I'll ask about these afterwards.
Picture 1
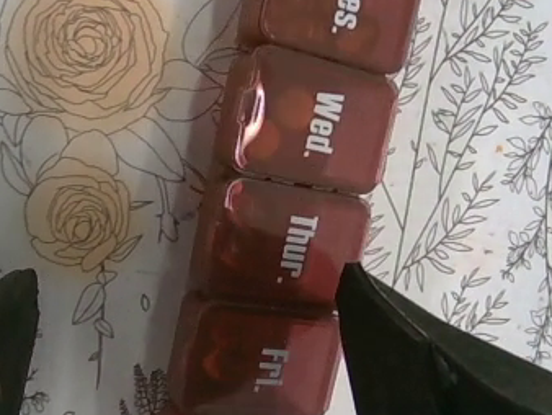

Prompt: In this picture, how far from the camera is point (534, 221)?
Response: About 7.9 inches.

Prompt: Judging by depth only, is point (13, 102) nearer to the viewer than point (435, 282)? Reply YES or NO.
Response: YES.

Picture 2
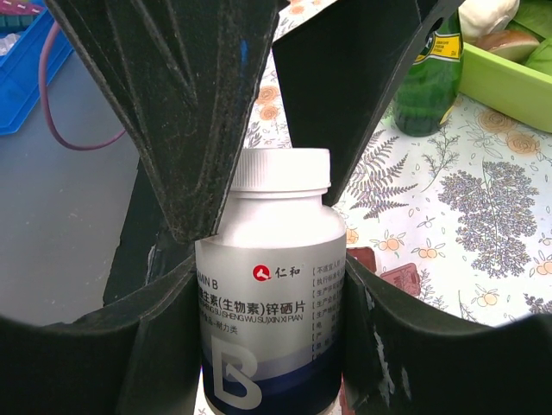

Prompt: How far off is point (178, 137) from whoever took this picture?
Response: About 3.2 inches.

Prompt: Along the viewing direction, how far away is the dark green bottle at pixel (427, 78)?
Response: About 13.0 inches.

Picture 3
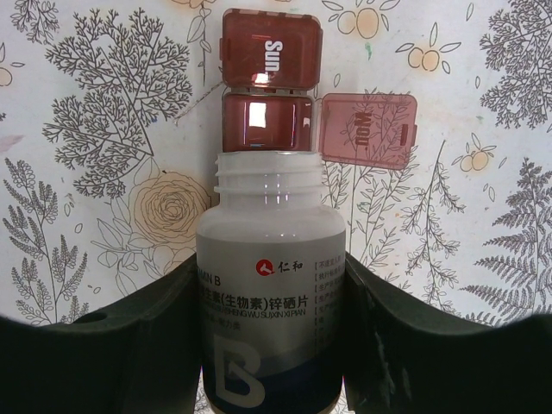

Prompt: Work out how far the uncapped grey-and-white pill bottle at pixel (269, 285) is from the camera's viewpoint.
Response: About 3.7 inches.

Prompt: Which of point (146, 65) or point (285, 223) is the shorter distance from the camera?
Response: Point (285, 223).

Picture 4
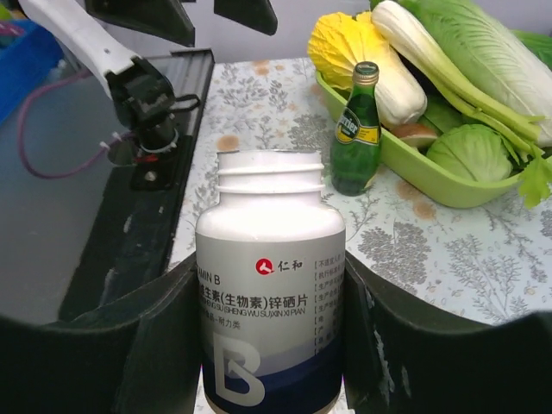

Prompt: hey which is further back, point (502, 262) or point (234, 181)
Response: Point (502, 262).

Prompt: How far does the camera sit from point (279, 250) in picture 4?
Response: About 3.6 inches.

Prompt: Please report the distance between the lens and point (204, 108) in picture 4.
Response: About 25.4 inches.

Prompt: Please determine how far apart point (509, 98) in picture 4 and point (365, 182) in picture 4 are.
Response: About 7.9 inches.

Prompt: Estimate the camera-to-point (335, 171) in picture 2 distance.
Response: About 5.4 inches.

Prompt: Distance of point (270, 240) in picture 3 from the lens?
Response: About 3.7 inches.

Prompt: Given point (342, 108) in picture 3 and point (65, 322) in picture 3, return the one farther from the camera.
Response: Point (65, 322) in picture 3.

